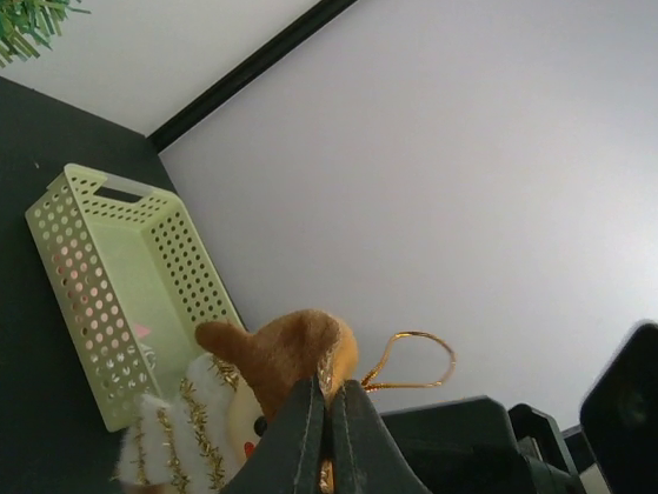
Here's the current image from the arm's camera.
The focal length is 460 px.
Input: In this picture, how far from the camera is the point at column 484, row 424 in centimeters? Leave out the unit.
Output: 14.2
Input: In this picture, how far from the camera is the point at column 153, row 74 in centimeters? Leave out the unit.
Output: 80.1
Input: In this picture, how far from the camera is the point at column 131, row 106 in centimeters? Leave out the unit.
Output: 84.2
Input: In this picture, how far from the camera is the point at column 121, row 240 in centimeters? Leave out the unit.
Output: 64.7
Input: In this picture, how far from the camera is the point at column 153, row 314 in centimeters? Leave out the unit.
Output: 61.9
Input: In this picture, how far from the camera is the point at column 257, row 271 in centimeters? Leave out the unit.
Output: 88.6
